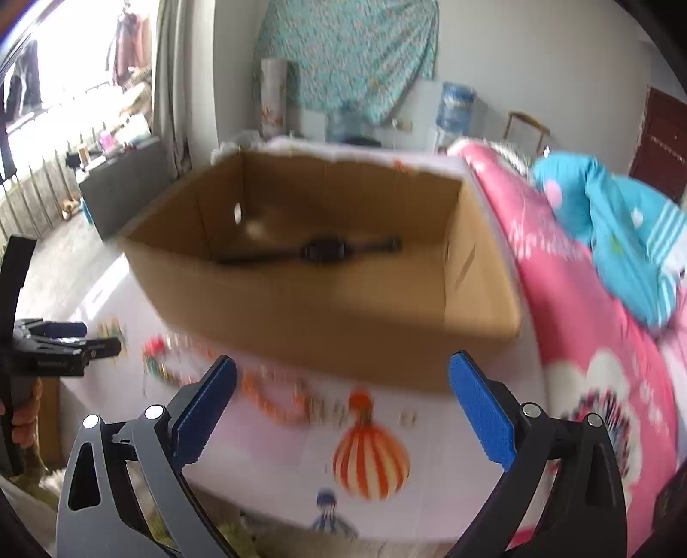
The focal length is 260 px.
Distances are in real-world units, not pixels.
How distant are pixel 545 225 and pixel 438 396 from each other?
45.3 cm

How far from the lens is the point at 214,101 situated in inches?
53.22

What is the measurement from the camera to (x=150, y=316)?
0.263 m

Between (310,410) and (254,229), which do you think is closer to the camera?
(310,410)

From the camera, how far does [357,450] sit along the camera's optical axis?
0.189m

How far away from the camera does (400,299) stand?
0.301m

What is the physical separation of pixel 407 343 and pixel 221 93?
2.055 meters

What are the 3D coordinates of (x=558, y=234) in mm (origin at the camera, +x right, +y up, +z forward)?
(458, 104, 408)

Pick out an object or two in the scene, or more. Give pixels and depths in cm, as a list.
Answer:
- brown cardboard box [301,313]: 16.0 cm
- black watch [322,251]: 34.1 cm
- striped balloon [369,459]: 18.3 cm

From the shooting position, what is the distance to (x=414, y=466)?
0.584 ft

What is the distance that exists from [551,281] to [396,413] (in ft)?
1.041

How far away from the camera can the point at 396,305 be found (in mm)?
293

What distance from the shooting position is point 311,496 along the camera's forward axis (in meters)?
0.158

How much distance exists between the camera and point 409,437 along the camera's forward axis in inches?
7.78

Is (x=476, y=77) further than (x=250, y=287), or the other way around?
(x=476, y=77)

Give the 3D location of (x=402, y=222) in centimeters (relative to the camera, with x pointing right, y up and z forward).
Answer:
(9.0, 8.9, 37.4)

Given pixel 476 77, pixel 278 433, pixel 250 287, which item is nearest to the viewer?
pixel 250 287

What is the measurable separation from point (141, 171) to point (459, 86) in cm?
228.1
